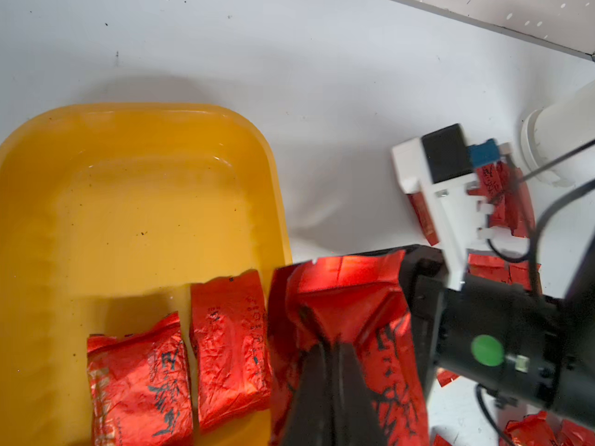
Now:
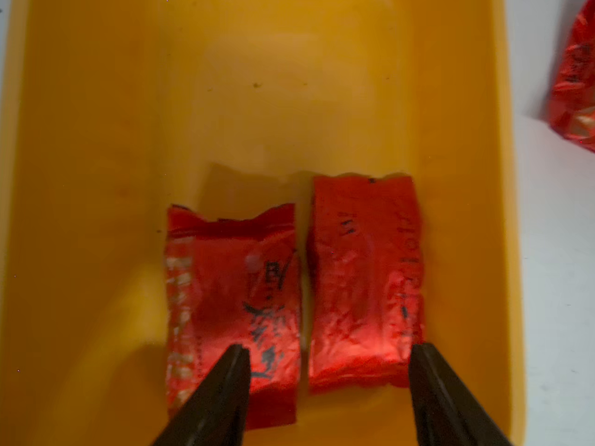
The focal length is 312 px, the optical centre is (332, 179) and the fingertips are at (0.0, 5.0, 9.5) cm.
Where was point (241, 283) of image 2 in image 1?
[145, 373]
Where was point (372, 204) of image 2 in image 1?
[231, 296]
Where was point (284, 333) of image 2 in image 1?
[178, 398]
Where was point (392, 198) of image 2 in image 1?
[244, 289]
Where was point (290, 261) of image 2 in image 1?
[178, 349]
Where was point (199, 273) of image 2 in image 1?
[114, 375]
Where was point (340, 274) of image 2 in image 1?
[213, 348]
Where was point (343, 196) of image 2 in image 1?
[211, 295]
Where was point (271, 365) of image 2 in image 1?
[171, 422]
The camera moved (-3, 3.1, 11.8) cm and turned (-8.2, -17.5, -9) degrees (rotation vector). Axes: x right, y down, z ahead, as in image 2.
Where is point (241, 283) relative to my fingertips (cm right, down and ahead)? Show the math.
In image 1: (145, 373)
Lens distortion: small
With the camera's turn undone = (145, 373) rotated by (8.2, 17.5, 9) degrees = (246, 278)
Parallax in x = 246 - 241 = 5 px, too small to triangulate
Depth ≈ 13.0 cm
Right of the camera ≈ -3.8 cm
Down from the camera ≈ 4.1 cm
Offset = (right, down, depth) - fingertips = (-3.8, 4.1, 13.0) - (0.0, 5.0, 9.5) = (-3.8, -0.9, 3.5) cm
Would closing now pinch that exact spot? no
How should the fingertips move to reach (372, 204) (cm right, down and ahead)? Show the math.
In image 1: (231, 296)
Lens distortion: small
With the camera's turn undone = (231, 296) rotated by (8.2, 17.5, 9) degrees = (319, 234)
Parallax in x = 319 - 372 = -53 px
Pixels from centre = 319 - 332 = -13 px
Depth = (focal length · move right - pixels from centre · move ahead) / parallax = (312 · (-3) - (-13) · 11.8) / (-53) = (-936 - (-153.4)) / (-53) = -782.6 / (-53) = 14.8 cm
Right of the camera = (x - centre x) · depth / focal length = (372 - 332) · 14.8 / 312 = 1.9 cm
Down from the camera = (y - centre y) · depth / focal length = (204 - 179) · 14.8 / 312 = 1.2 cm
Offset = (right, down, depth) - fingertips = (1.9, 1.2, 14.8) - (0.0, 5.0, 9.5) = (1.9, -3.8, 5.3) cm
Would closing now pinch that exact spot? no
